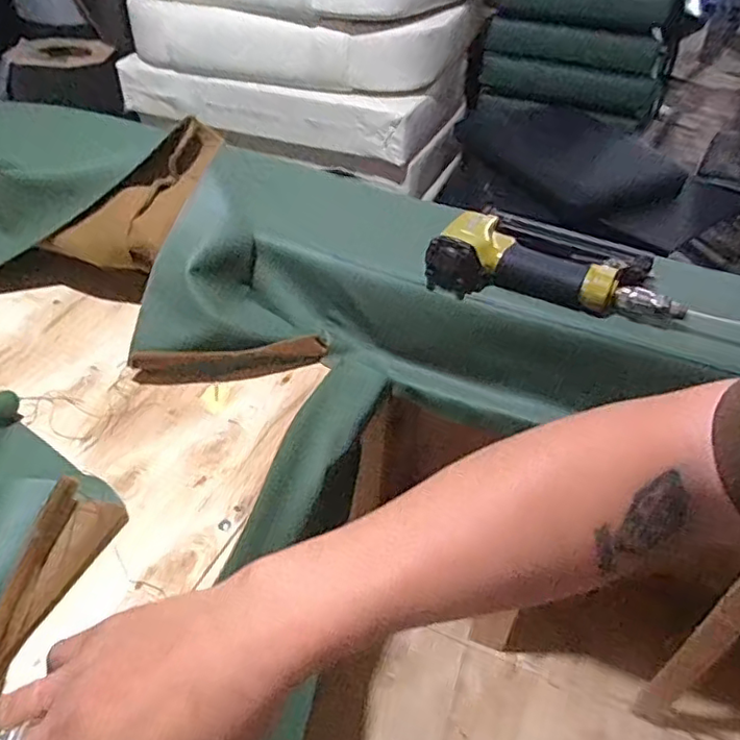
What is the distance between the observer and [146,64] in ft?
4.88

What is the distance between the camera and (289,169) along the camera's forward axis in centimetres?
72.4

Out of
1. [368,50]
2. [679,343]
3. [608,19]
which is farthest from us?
[608,19]

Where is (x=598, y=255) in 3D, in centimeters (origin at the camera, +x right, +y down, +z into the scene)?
(22.5, -11.2, 61.0)

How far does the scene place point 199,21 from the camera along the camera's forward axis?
1.38 meters

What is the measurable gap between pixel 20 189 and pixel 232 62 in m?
0.92

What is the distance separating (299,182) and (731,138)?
1.55 metres

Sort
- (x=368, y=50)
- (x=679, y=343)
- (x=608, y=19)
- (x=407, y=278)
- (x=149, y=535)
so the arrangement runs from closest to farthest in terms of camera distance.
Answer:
(x=149, y=535) < (x=679, y=343) < (x=407, y=278) < (x=368, y=50) < (x=608, y=19)

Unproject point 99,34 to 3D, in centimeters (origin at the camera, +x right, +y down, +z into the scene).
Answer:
(-90.3, -111.9, 206.9)

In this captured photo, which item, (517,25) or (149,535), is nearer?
(149,535)

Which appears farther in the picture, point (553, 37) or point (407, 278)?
point (553, 37)

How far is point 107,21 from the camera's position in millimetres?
2005

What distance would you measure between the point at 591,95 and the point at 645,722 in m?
1.54

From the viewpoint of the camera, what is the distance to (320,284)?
645mm

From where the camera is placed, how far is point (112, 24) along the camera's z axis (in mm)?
2016

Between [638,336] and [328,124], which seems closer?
[638,336]

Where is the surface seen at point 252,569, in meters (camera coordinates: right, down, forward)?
(-0.057, 0.098, 0.303)

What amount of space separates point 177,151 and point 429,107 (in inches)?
34.25

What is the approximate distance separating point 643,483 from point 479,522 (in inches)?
3.32

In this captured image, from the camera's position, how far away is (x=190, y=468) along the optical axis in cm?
53.8

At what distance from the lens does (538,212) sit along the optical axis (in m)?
1.37

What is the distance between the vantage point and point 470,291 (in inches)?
23.46

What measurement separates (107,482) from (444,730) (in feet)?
1.79
